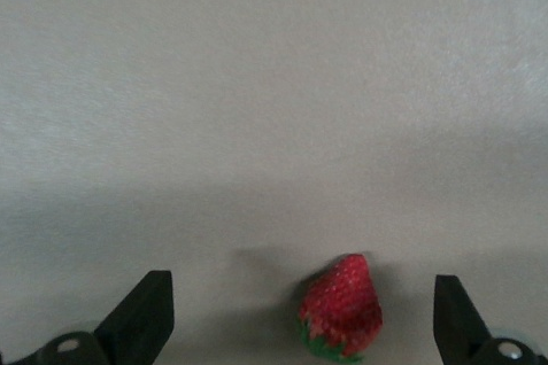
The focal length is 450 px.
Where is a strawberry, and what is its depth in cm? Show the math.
Position in the image: (340, 308)
Opposite edges: (326, 270), (353, 361)
Apparent span = sqrt((353 - 326)^2 + (361 - 270)^2) = 95 px
Real span ≈ 3.3 cm
Distance = focal length * real span / apparent span = 450 * 3.3 / 95 = 15.6 cm
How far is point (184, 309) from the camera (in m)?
0.178
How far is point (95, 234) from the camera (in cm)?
17.7
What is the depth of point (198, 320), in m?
0.178
